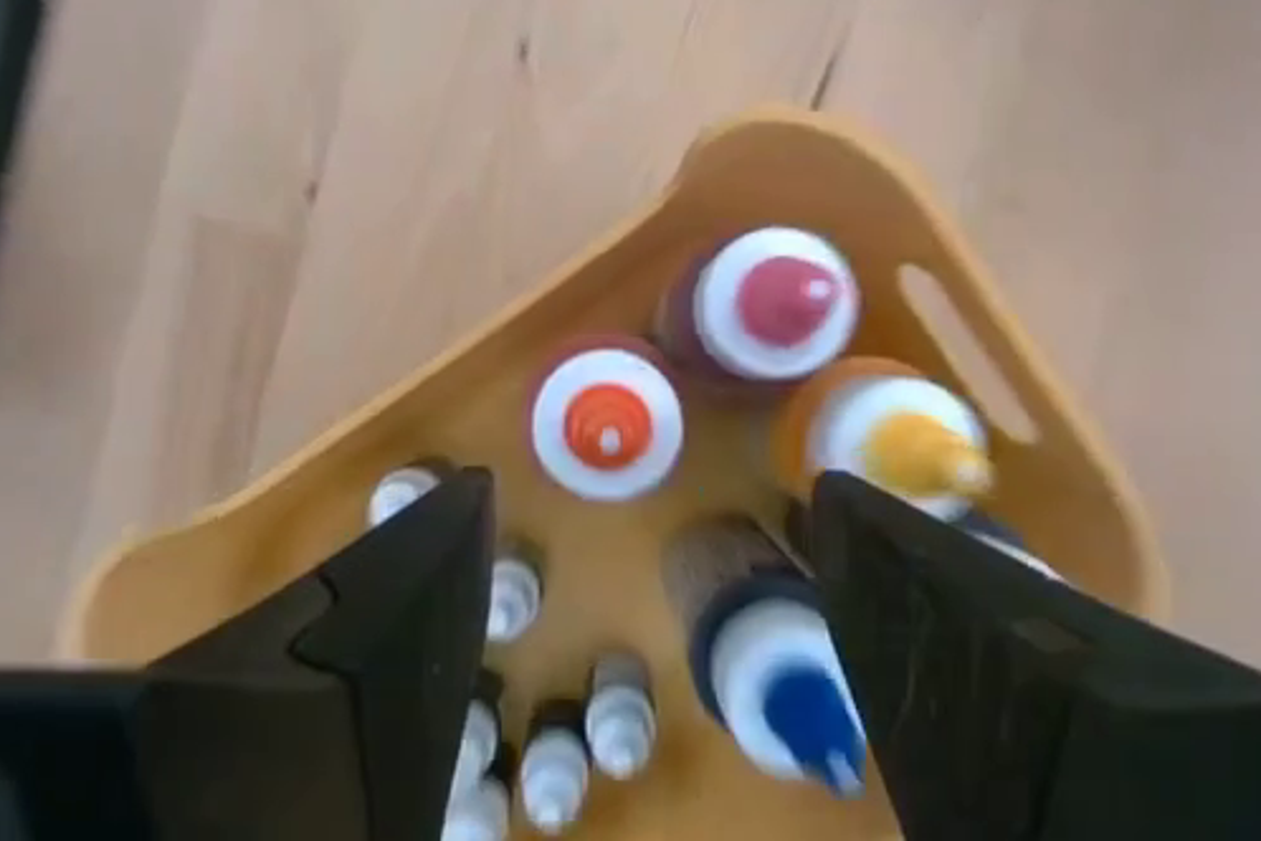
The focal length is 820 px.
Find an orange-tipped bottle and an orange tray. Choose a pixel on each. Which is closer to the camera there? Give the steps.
Orange-tipped bottle: at (872, 421), depth ≈ 13.8 cm
Orange tray: at (781, 168), depth ≈ 16.7 cm
Compare the depths: 13.8 < 16.7
Closer to the camera: orange-tipped bottle
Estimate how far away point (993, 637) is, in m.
0.069
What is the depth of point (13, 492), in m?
0.244
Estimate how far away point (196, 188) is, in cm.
24.3
